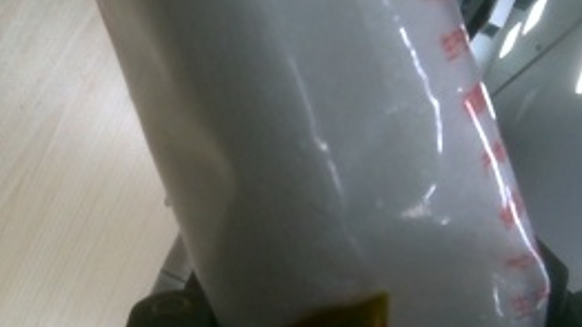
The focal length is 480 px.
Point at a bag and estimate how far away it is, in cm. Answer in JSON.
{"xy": [336, 194], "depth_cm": 6.4}
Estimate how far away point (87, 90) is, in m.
0.30
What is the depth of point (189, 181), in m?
0.07
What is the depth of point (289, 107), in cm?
6.1
